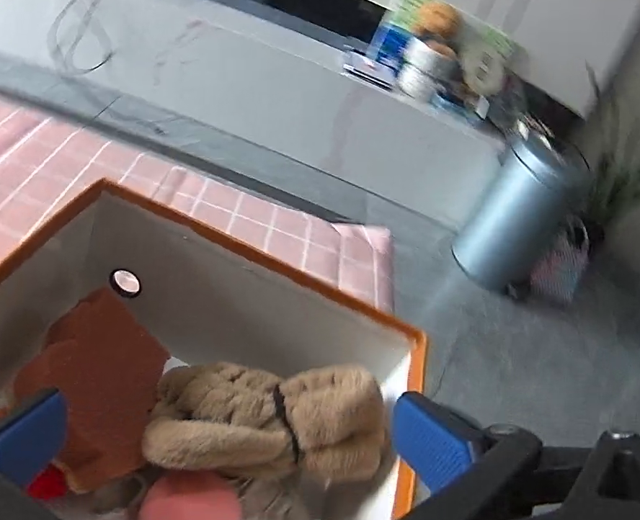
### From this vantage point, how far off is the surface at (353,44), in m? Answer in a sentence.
From the lens, the surface at (353,44) is about 1.613 metres away.

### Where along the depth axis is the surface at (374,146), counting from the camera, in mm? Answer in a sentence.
The surface at (374,146) lies at roughly 1519 millimetres from the camera.

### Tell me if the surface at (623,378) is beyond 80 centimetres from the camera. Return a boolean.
true

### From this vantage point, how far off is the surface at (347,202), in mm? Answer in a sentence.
From the lens, the surface at (347,202) is about 1531 millimetres away.

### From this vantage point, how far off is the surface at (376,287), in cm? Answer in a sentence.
The surface at (376,287) has a depth from the camera of 52.0 centimetres.

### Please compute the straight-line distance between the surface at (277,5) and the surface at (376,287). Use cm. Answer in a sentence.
The vector from the surface at (277,5) to the surface at (376,287) has a length of 133.1 centimetres.

